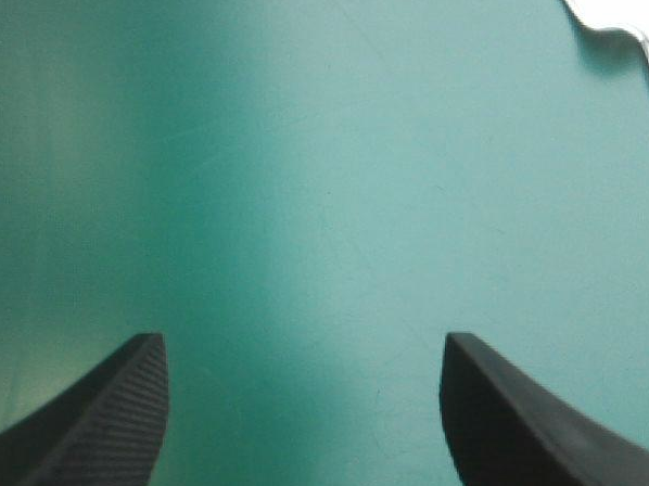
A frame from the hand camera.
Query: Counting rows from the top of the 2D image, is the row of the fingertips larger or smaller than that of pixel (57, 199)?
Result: larger
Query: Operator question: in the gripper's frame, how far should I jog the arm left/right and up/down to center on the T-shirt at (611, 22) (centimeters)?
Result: right by 22.0cm, up by 7.3cm
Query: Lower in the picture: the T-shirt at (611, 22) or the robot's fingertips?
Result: the robot's fingertips
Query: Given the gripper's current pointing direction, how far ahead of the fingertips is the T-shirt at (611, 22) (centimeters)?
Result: 30.8cm
